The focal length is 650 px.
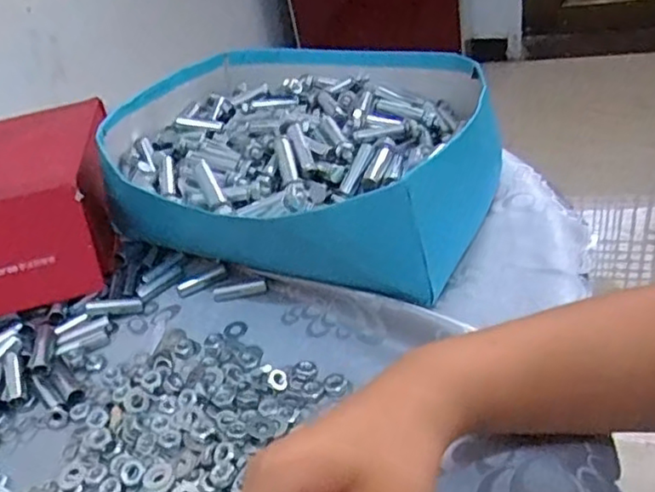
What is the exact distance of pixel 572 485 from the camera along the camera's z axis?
1.041 feet

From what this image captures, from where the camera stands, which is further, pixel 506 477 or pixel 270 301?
pixel 270 301

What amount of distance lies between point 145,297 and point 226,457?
0.178 m

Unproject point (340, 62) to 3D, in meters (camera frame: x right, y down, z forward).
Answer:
(0.012, -0.172, 0.605)

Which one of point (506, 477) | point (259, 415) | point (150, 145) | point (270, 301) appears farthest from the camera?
point (150, 145)

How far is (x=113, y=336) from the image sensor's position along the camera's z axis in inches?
18.05

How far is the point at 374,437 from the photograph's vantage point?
0.252 metres

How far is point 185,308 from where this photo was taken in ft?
1.562

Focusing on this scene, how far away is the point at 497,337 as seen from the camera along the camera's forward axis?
31.1 cm

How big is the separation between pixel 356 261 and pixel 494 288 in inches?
3.99

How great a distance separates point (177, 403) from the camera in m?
0.386

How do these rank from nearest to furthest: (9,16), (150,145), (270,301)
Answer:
(270,301)
(150,145)
(9,16)

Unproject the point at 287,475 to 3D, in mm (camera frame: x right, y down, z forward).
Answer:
(-15, 84, 236)

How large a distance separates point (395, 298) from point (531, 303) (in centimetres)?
9.3

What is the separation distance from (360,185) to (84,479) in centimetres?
24.6

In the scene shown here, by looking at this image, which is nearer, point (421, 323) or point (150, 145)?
point (421, 323)

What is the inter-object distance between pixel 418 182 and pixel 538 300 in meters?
0.125

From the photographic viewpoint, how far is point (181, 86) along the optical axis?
0.586 m

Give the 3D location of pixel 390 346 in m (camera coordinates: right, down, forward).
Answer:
(0.040, 0.063, 0.407)

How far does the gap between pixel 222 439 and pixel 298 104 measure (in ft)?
1.037

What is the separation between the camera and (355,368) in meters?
0.401

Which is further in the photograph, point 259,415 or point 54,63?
point 54,63

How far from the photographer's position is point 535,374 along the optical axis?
0.985ft
